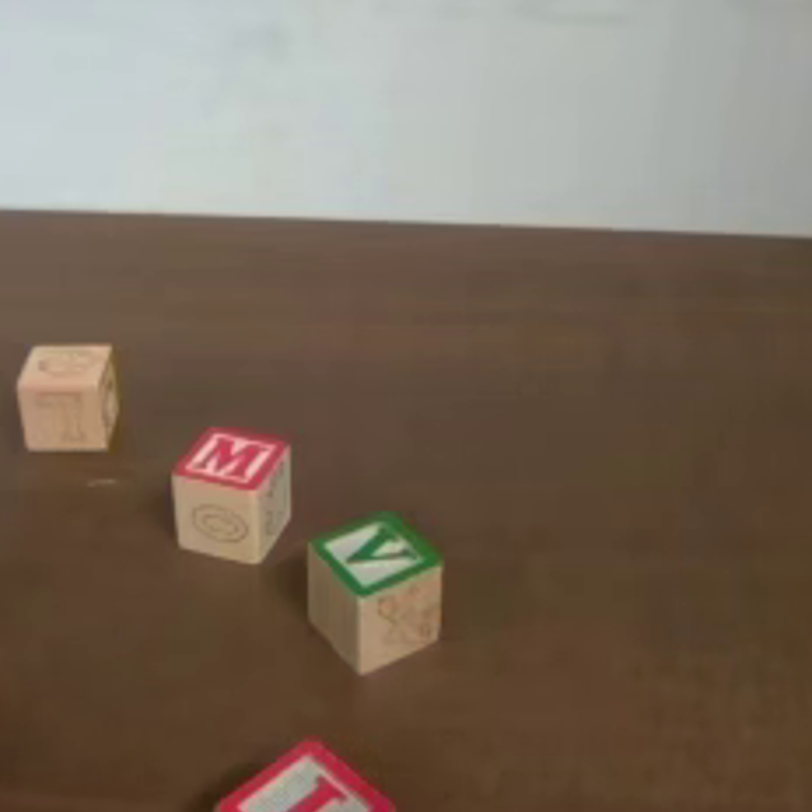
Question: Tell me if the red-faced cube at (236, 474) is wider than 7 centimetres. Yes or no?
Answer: no

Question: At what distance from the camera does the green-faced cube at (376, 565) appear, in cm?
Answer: I'd estimate 33.3 centimetres.

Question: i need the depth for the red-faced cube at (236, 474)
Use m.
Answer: Depth: 0.370 metres.

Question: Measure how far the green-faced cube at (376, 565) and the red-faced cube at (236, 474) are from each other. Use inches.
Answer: I get 2.5 inches.

